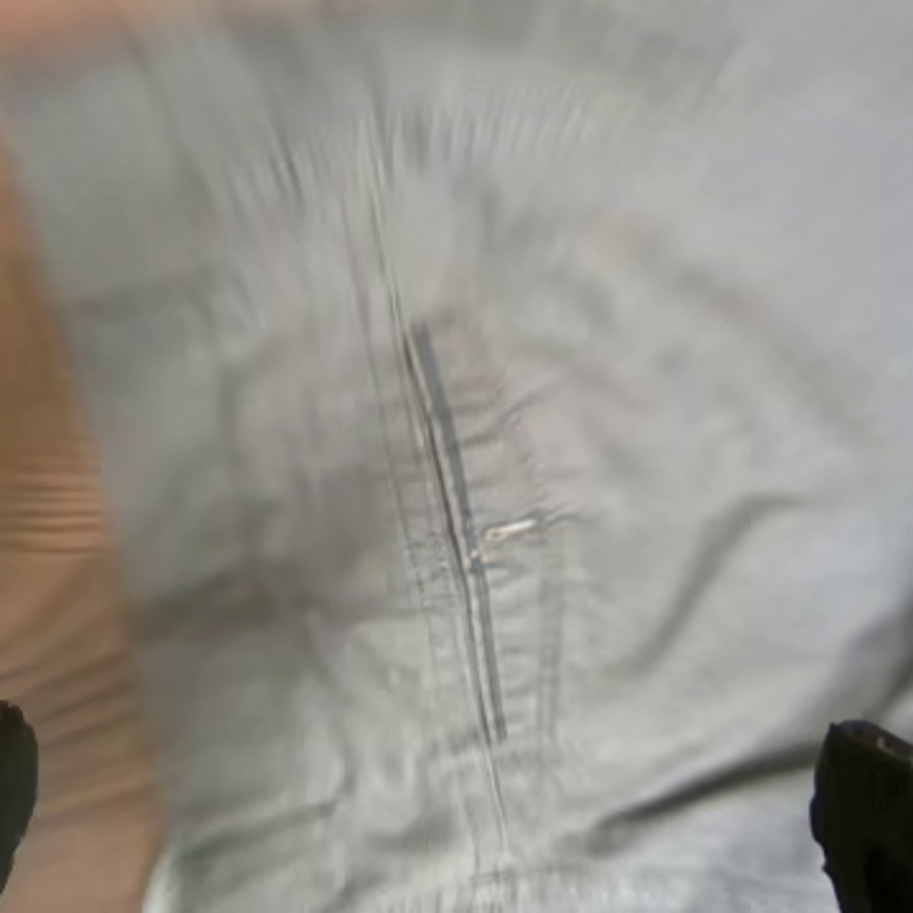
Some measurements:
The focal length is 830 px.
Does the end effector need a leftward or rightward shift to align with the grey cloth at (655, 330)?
right
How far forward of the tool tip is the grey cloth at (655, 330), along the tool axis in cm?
19.6
